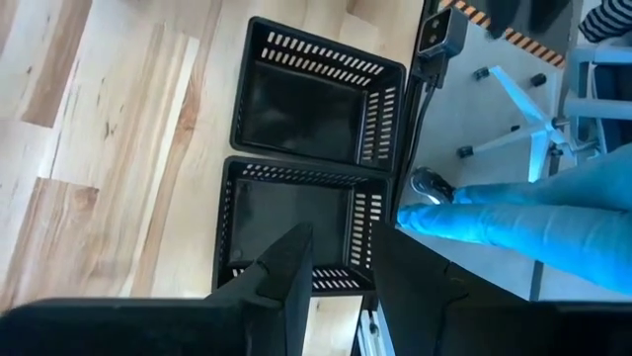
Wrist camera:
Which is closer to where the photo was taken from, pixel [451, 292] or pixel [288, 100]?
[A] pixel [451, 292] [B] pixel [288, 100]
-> [A] pixel [451, 292]
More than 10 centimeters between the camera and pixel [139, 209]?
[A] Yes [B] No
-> [A] Yes
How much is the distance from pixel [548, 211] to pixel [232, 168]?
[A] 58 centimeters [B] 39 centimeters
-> [A] 58 centimeters
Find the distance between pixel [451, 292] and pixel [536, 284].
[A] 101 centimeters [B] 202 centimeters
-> [B] 202 centimeters
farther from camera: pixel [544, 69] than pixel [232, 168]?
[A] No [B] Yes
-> [B] Yes
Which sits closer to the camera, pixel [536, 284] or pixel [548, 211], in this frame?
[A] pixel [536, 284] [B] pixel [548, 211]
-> [B] pixel [548, 211]
